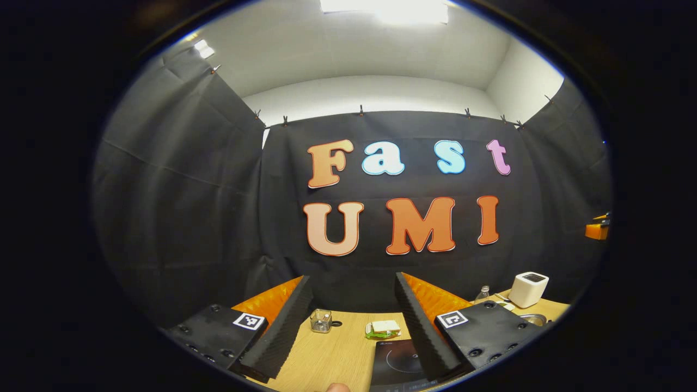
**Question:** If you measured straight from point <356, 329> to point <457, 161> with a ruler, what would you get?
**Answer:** 114.9 cm

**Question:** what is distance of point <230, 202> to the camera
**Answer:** 73.7 cm

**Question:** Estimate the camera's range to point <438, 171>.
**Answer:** 90.7 cm

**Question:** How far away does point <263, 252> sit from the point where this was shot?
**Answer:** 94.1 cm

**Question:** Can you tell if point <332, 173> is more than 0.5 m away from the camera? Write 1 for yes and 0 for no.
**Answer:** 1

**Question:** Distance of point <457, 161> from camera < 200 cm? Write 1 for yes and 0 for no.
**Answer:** 1

